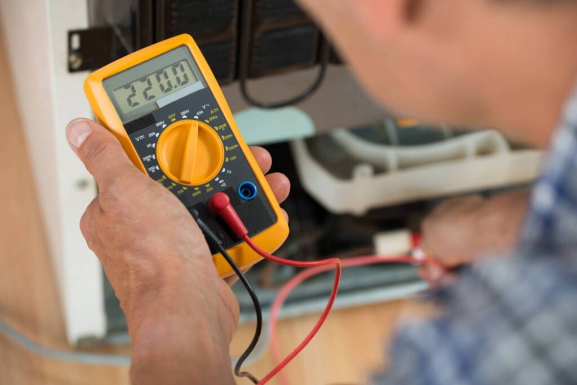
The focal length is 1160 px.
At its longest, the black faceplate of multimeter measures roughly 3.7 inches.
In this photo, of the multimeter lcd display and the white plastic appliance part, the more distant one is the white plastic appliance part.
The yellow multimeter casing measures 3.0 inches across.
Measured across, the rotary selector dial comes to 1.6 inches.
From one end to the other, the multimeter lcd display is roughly 2.1 inches.
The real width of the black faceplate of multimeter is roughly 1.9 inches.
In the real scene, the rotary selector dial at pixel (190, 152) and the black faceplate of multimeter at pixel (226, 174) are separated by 1.2 inches, point to point.
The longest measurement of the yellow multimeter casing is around 5.6 inches.
